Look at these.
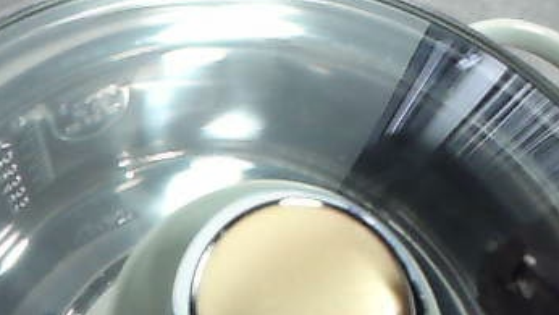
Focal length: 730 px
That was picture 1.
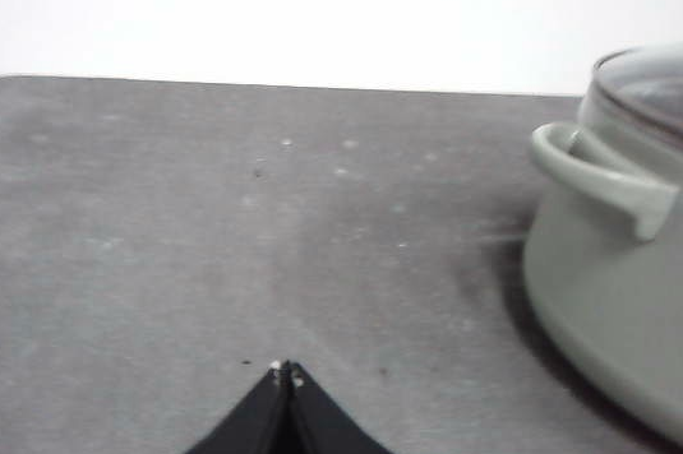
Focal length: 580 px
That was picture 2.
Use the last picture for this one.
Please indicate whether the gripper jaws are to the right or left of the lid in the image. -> Left.
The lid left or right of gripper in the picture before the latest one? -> Left.
